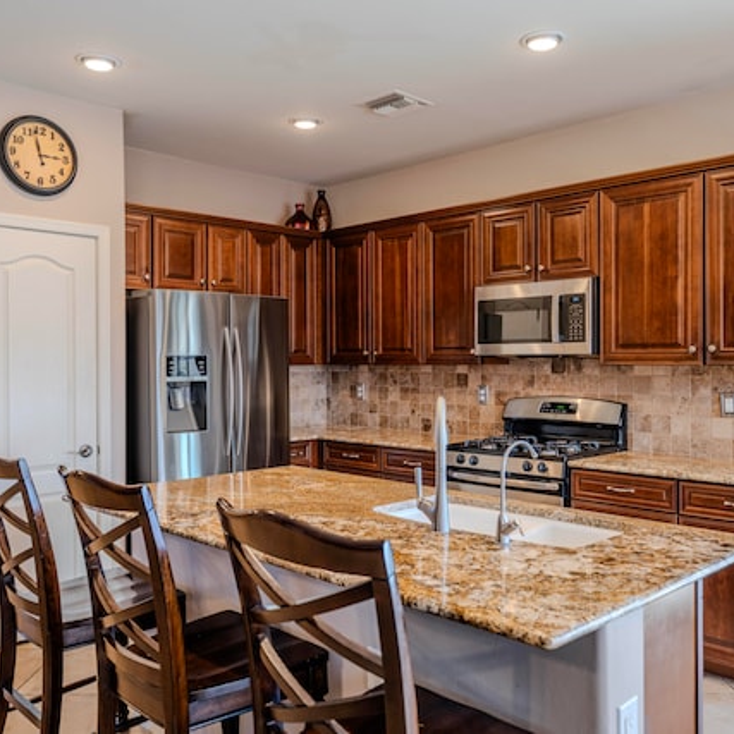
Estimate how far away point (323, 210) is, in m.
5.426
